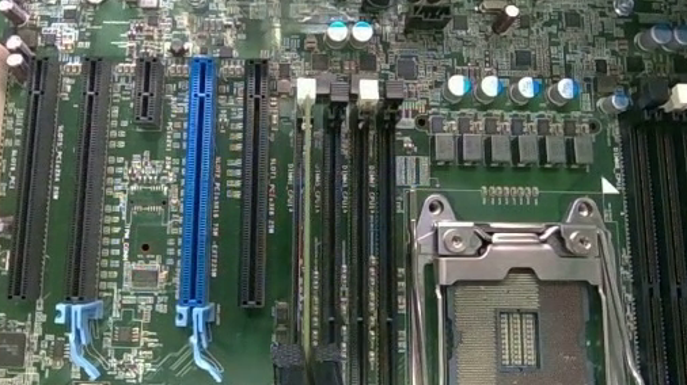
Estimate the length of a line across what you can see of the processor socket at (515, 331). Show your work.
Real size: about 7.5 cm
Edges: (414, 331), (627, 331)
Size in pixels = 627 - 414 = 213 px
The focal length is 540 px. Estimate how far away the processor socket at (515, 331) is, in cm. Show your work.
Depth = focal length * real size / size in pixels = 540 * 7.5 / 213 = 19.0 cm
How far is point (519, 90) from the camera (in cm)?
20.2
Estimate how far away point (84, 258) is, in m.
0.192
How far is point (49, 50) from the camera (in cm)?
21.2
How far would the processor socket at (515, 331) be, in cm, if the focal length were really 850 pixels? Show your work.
Depth = focal length * real size / size in pixels = 850 * 7.5 / 213 = 29.9 cm
